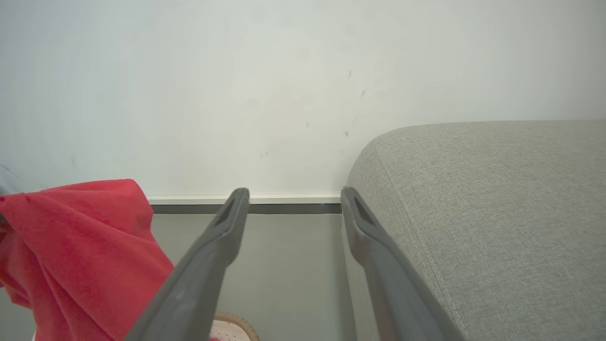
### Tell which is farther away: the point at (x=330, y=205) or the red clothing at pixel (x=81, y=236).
the point at (x=330, y=205)

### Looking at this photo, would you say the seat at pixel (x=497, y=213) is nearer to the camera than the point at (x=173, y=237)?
yes

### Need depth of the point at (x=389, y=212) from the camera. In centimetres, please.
26.1 cm

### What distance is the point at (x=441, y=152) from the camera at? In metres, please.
0.282 m

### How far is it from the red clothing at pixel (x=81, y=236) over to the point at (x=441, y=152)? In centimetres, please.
40.6 cm

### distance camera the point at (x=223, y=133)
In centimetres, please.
55.0 cm

